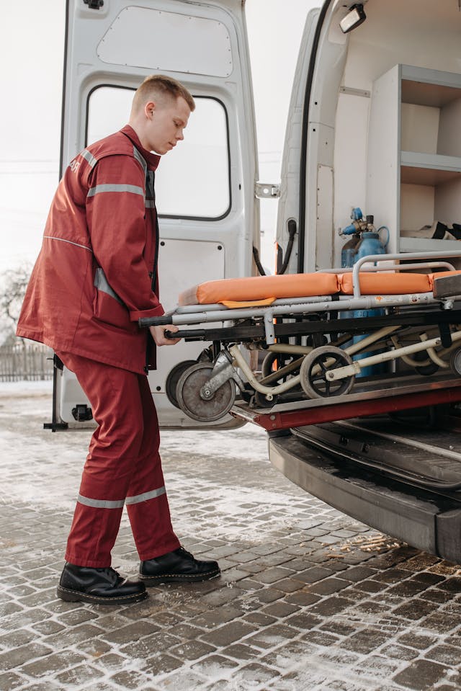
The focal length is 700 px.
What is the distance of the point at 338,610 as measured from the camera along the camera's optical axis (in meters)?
2.75

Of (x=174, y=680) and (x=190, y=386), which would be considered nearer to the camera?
(x=174, y=680)

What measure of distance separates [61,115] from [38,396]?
12.0 m

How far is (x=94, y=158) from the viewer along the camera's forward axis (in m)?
2.85

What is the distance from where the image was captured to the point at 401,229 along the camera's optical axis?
444 centimetres

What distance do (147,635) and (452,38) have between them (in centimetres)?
384

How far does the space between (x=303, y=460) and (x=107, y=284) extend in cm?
113

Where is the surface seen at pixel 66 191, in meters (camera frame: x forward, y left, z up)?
(2.94, 0.69, 0.65)

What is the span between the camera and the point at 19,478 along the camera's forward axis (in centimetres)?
558

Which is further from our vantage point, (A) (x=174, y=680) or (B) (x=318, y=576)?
(B) (x=318, y=576)

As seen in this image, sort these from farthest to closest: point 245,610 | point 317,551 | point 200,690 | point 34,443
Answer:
point 34,443
point 317,551
point 245,610
point 200,690

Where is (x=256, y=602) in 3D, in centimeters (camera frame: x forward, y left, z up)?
(285, -11, -105)

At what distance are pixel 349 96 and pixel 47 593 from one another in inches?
127

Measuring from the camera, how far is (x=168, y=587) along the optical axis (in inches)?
121

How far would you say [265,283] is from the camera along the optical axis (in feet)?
8.76

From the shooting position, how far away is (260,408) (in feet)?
9.85

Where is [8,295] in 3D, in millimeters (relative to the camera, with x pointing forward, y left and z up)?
(28828, 9199, 2058)

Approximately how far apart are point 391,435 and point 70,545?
1435mm

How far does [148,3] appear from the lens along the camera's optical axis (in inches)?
148

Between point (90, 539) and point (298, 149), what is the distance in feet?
8.01

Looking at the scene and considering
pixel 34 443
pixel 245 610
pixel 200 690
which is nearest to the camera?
pixel 200 690

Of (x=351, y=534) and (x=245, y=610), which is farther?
(x=351, y=534)

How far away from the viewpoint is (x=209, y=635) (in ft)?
8.29
